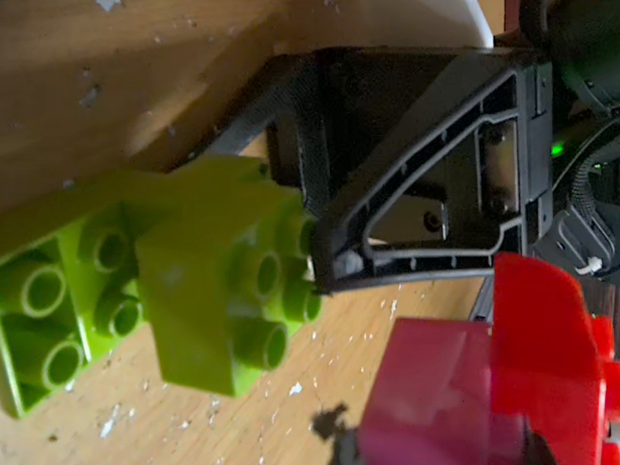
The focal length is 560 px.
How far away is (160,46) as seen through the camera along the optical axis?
172 millimetres

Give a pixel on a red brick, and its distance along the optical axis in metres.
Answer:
[544, 353], 0.113 metres

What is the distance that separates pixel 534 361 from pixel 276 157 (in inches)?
4.86

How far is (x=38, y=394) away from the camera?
0.135 m

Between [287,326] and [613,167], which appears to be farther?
[613,167]

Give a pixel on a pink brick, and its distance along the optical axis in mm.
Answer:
(425, 413), 102 mm

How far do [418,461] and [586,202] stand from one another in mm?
200

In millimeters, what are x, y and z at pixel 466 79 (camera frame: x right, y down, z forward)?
(49, -45, 167)

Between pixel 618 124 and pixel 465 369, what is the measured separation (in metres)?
0.161

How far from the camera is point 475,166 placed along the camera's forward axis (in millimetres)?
165

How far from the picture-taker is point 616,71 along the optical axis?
200 millimetres

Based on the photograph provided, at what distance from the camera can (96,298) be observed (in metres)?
0.142

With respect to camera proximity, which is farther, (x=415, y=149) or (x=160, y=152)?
(x=160, y=152)

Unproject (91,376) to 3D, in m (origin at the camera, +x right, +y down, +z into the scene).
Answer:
(-0.055, 0.034, 0.172)

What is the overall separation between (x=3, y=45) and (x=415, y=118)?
0.100 metres

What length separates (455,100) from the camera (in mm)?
162

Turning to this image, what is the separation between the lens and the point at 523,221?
17.2 cm

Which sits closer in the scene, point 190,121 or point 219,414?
point 190,121

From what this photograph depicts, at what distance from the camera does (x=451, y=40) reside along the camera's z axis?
0.196 meters
